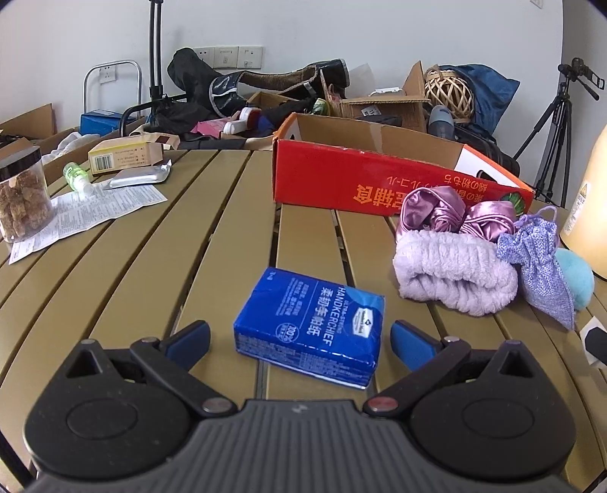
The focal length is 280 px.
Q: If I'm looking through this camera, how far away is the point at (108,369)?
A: 6.5 cm.
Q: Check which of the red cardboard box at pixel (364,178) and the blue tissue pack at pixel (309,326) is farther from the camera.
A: The red cardboard box.
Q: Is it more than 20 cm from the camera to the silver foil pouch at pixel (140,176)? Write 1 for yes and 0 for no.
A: 1
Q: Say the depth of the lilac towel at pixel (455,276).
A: 17.8 cm.
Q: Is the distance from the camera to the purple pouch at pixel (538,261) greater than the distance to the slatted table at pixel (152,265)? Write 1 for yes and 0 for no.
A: 0
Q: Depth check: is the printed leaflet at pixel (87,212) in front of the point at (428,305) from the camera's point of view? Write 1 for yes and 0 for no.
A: 0
